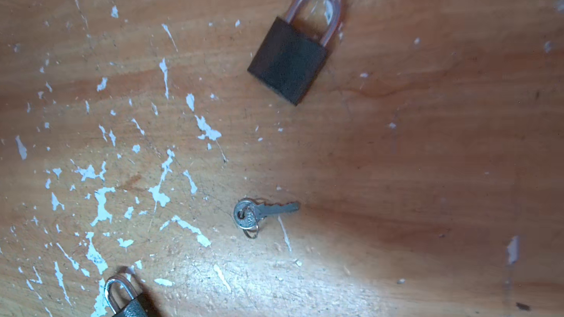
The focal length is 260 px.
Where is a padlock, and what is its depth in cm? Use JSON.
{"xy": [290, 58], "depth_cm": 13.0}
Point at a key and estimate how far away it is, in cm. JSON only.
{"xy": [251, 212], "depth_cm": 15.6}
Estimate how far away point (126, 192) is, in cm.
18.8
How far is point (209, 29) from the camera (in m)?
0.153
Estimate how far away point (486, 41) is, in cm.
11.2
